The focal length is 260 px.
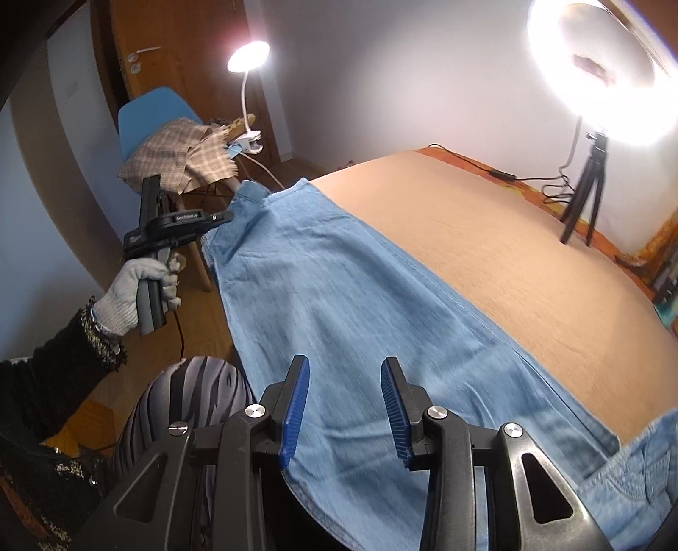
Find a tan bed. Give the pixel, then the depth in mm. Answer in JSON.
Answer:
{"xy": [487, 254], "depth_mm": 318}

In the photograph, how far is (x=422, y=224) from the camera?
37.7cm

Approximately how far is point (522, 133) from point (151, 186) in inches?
24.03

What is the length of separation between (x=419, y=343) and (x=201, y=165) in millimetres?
705

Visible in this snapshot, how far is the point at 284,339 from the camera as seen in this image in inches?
10.42

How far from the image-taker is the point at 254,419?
0.07 meters

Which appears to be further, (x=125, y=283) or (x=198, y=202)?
(x=198, y=202)

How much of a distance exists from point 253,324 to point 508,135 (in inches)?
22.36

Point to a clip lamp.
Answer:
[250, 55]

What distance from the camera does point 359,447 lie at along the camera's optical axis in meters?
0.19

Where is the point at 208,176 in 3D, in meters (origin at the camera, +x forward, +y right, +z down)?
(0.615, -0.374, -0.317)

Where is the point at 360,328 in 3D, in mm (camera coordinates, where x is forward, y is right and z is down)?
(260, 19, 39)

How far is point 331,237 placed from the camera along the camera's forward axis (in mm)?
355

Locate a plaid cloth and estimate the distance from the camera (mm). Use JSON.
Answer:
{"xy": [178, 157], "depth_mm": 541}

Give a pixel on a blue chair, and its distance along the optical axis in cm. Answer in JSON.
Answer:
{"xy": [148, 119], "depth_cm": 59.4}

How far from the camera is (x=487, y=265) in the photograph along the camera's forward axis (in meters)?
0.31

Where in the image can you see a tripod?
(597, 160)

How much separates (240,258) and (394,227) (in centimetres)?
23.2

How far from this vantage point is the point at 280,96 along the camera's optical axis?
117.7 cm

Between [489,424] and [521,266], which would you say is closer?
[489,424]

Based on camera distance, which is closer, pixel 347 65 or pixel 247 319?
pixel 247 319

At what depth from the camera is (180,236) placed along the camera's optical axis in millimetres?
247
